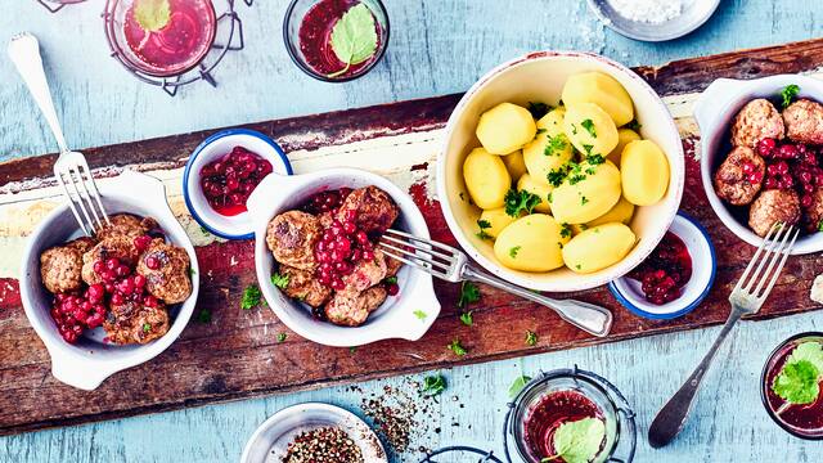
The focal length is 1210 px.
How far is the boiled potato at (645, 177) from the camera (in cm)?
83.7
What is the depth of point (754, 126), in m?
0.885
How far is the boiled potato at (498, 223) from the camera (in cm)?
87.5
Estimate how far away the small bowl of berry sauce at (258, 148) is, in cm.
94.5
